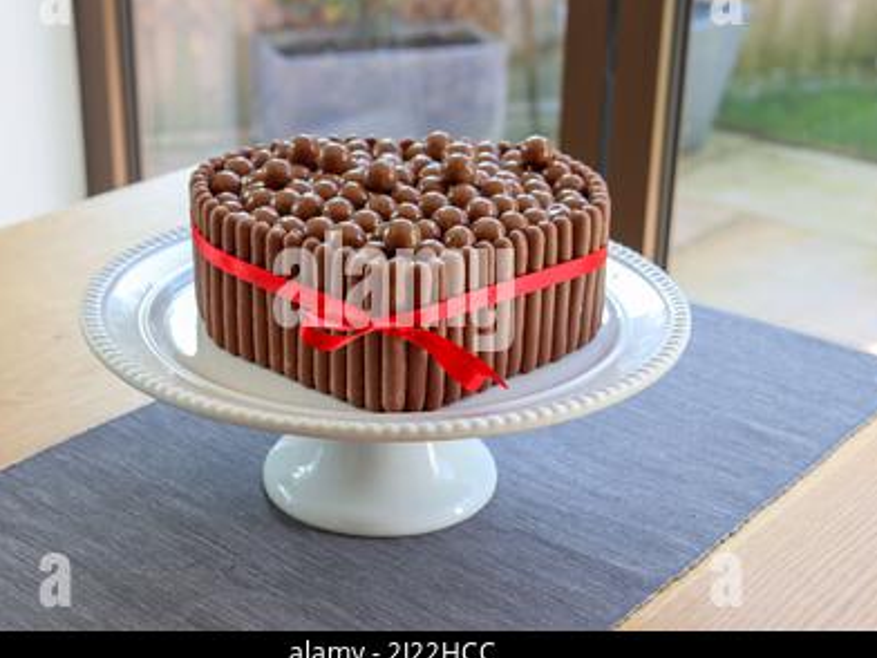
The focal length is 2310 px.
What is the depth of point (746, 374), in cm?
130.6
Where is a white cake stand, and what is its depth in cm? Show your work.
Pixel: (352, 439)
Endpoints: (97, 354), (670, 368)
Size in the image = √((670 - 97)² + (368 - 354)²) = 573 px
Real size ≈ 28.8 cm
Distance from the camera = focal length · real size / size in the image = 2310 · 28.8 / 573 = 116.1 cm
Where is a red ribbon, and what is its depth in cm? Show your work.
Pixel: (394, 325)
Endpoints: (197, 249), (600, 267)
Size in the image = √((600 - 197)² + (267 - 249)²) = 403 px
Real size ≈ 19.1 cm
Distance from the camera = focal length · real size / size in the image = 2310 · 19.1 / 403 = 109.5 cm
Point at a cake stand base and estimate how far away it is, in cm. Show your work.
Pixel: (379, 484)
Endpoints: (265, 482), (495, 484)
Size in the image = √((495 - 265)² + (484 - 482)²) = 230 px
Real size ≈ 11.6 cm
Distance from the camera = focal length · real size / size in the image = 2310 · 11.6 / 230 = 116.5 cm
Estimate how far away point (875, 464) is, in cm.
120.3
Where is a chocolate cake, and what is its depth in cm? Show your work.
Pixel: (401, 258)
Endpoints: (195, 258), (602, 254)
Size in the image = √((602 - 195)² + (258 - 254)²) = 407 px
Real size ≈ 19.9 cm
Distance from the camera = focal length · real size / size in the image = 2310 · 19.9 / 407 = 112.9 cm
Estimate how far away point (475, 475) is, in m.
1.185
